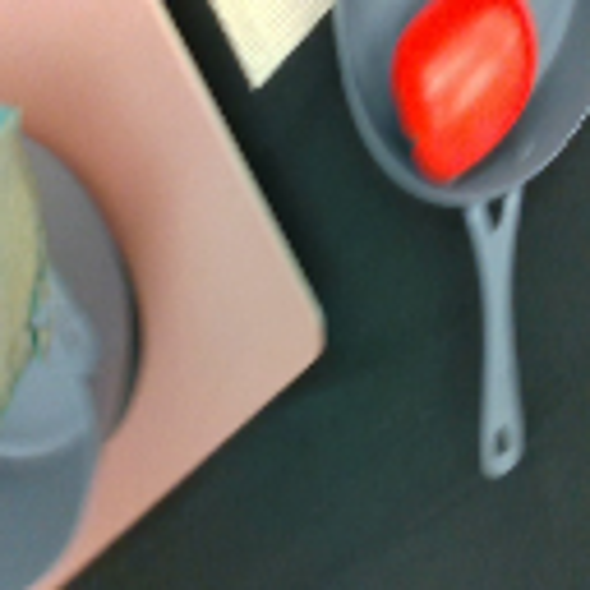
Distance from the saucepan near <375, 103> to the point at <444, 126>, in cm? Answer: 3.3cm
Distance from the point at <172, 186> to the point at <53, 108>, in cm? Answer: 5.2cm
Distance from the point at <449, 177> to the point at <421, 163>, in cm? Answer: 1.2cm
Distance from the point at <99, 89> to the point at <463, 288>, in cm? Answer: 17.7cm
